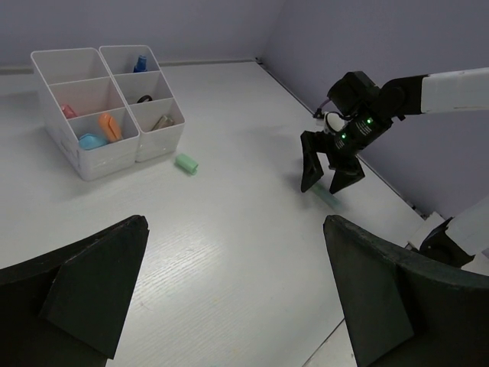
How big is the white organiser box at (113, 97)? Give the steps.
Physical size ≈ 20.8 cm
Opposite edges: (45, 122), (164, 79)
Size in the image = √((164 - 45)² + (122 - 79)²) = 127 px
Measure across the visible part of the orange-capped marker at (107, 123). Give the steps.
Physical size ≈ 4.6 cm
Opposite edges: (102, 113), (117, 140)
Size in the image = √((117 - 102)² + (140 - 113)²) = 31 px
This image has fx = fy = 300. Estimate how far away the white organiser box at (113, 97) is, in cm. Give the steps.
Depth = focal length · physical size / size in the image = 300 · 20.8 / 127 = 49.1 cm
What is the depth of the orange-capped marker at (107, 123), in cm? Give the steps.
Depth = focal length · physical size / size in the image = 300 · 4.6 / 31 = 44.5 cm
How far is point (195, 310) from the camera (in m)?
0.41
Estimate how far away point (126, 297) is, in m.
0.13
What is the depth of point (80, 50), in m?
0.46
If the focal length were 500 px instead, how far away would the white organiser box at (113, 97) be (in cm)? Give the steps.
Depth = focal length · physical size / size in the image = 500 · 20.8 / 127 = 81.9 cm
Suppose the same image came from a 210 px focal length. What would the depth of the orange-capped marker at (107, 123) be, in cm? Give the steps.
Depth = focal length · physical size / size in the image = 210 · 4.6 / 31 = 31.2 cm
